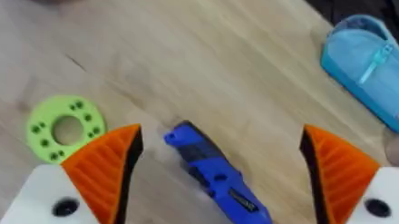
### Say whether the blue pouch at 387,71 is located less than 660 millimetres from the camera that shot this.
yes

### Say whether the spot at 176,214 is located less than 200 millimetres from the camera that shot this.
no

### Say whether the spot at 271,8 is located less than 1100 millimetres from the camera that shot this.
yes

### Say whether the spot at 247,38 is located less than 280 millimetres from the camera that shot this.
no

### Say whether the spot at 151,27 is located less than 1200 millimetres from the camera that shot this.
yes

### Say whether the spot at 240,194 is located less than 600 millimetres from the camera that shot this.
yes

